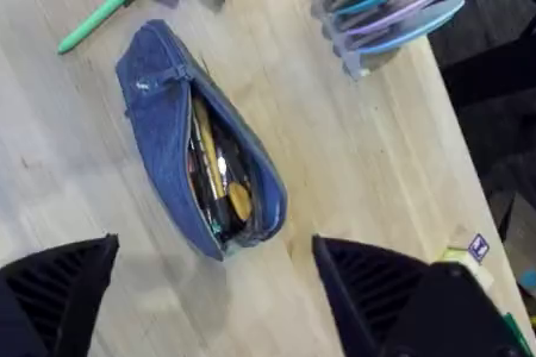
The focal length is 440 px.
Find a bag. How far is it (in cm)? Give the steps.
Pixel: (210, 168)
Edges: (135, 35), (253, 246)
Apparent size = √((253 - 135)² + (246 - 35)²) = 242 px
Actual size ≈ 23.4 cm
Depth = focal length × actual size / apparent size = 440 × 23.4 / 242 = 42.5 cm
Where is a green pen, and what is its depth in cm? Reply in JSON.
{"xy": [82, 35], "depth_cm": 41.8}
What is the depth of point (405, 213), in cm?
56.4
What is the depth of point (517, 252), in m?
1.706
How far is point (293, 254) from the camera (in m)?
0.506
